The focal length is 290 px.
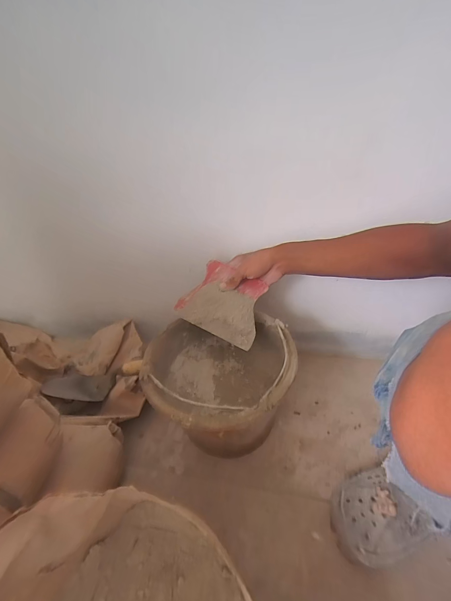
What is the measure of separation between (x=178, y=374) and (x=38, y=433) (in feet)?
0.798

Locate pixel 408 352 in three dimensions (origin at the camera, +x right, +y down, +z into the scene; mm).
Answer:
(146, 42, 233)

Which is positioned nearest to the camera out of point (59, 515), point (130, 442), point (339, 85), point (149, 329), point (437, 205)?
point (339, 85)

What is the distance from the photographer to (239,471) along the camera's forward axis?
52.7 cm

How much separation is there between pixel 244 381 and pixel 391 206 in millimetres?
380

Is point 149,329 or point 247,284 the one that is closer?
point 247,284

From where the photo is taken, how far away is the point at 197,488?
0.508 meters

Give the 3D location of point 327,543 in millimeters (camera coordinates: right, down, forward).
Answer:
(151, 358, 431)

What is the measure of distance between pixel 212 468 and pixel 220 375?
0.548 feet

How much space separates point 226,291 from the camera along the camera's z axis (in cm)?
57.1

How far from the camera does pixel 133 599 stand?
1.245ft

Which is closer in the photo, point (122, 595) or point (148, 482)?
point (122, 595)

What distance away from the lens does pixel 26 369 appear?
629 millimetres

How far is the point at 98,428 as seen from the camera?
55.1cm

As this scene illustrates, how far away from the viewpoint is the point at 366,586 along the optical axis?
389 mm

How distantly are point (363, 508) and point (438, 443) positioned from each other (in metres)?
0.362

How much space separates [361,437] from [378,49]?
23.13 inches

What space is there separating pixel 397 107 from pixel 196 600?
607mm

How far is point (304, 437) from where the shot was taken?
1.881ft

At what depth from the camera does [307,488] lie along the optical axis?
0.497 metres

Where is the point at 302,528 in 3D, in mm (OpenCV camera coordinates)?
(119, 350, 448)

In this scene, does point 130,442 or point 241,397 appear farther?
point 130,442

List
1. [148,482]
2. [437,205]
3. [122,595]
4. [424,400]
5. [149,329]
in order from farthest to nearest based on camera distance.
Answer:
[149,329], [148,482], [437,205], [122,595], [424,400]
